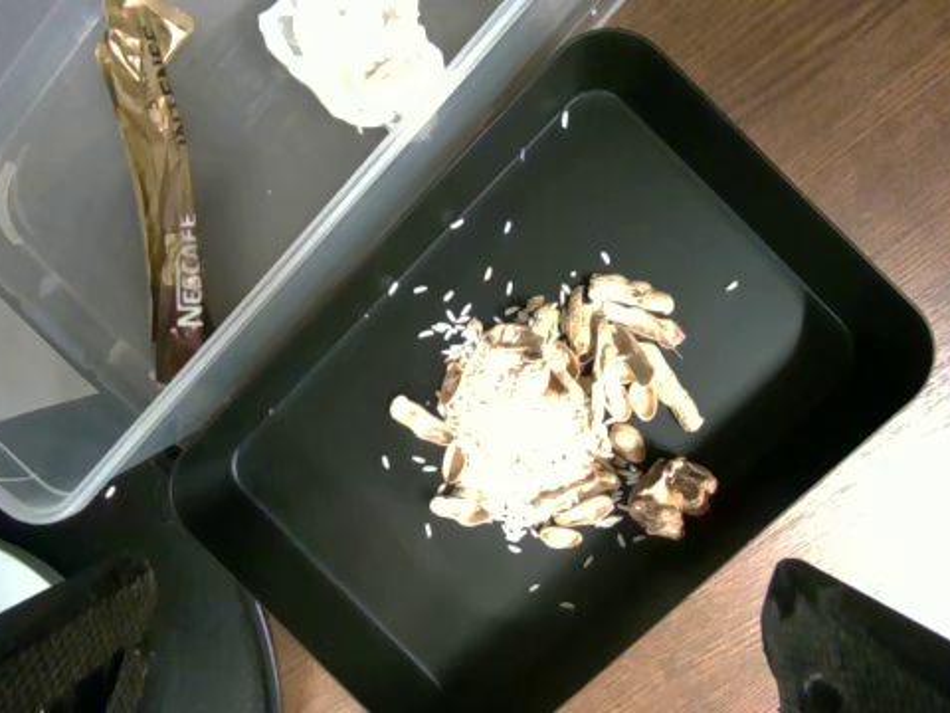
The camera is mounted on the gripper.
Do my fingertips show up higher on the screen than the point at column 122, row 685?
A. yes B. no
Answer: A
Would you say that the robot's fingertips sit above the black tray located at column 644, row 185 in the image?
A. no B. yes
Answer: A
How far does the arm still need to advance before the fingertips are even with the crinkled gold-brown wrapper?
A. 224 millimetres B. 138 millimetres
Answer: A
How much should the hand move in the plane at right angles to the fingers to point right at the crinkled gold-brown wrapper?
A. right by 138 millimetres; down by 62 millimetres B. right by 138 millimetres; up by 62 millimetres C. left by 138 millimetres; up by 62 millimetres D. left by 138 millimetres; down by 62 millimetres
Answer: C
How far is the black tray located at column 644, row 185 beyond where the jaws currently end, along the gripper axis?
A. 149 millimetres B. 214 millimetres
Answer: B
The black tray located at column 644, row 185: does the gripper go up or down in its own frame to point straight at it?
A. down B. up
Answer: B
